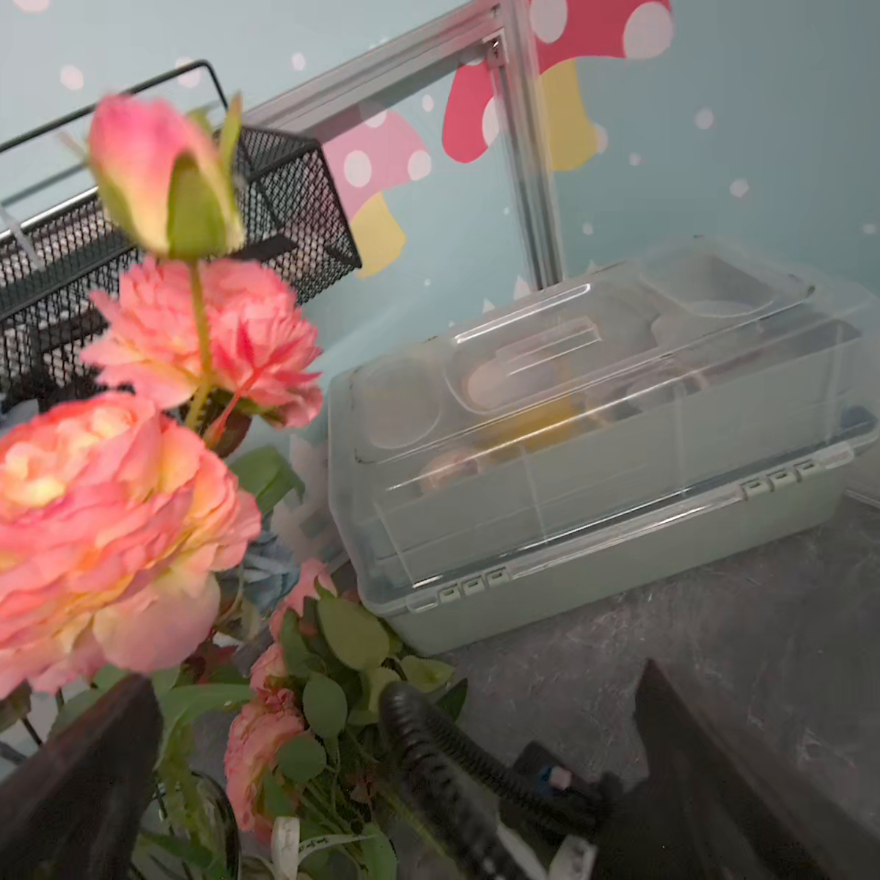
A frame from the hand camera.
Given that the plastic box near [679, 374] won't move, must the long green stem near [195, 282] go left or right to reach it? right
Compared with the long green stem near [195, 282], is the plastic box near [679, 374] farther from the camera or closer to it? farther
